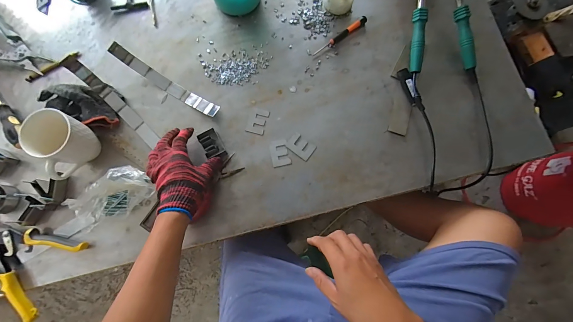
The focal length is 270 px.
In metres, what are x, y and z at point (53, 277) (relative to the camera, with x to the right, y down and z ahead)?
(-0.429, 0.215, 0.489)

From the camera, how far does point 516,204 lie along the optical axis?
119.6 centimetres

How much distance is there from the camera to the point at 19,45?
57.7 centimetres

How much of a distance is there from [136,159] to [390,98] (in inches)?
21.09

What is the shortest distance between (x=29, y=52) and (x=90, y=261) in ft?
1.545

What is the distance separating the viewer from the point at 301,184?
0.536 meters

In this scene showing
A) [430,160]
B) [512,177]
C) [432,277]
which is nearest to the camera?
[432,277]

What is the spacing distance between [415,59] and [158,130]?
0.553 meters

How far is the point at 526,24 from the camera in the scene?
737 mm

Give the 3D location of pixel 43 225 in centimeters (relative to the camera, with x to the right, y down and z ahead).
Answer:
(-47.5, 12.5, 52.0)

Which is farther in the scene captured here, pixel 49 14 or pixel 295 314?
pixel 49 14

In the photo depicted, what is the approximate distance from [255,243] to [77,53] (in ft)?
1.859

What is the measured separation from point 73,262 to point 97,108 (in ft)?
0.961

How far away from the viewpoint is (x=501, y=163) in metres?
0.554

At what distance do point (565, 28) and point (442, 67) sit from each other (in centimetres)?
57.0

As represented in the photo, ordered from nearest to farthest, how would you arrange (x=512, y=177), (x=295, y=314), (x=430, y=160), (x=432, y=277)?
(x=295, y=314)
(x=432, y=277)
(x=430, y=160)
(x=512, y=177)

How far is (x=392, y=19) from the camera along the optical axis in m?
0.617

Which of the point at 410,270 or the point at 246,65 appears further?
the point at 246,65

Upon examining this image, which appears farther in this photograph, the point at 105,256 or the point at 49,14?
the point at 49,14

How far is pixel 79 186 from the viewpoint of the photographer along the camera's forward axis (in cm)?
54.0

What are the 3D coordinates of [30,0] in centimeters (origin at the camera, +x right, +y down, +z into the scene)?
(-58.4, -36.5, 61.0)

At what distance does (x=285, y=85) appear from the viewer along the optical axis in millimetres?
579

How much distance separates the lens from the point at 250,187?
0.536 meters
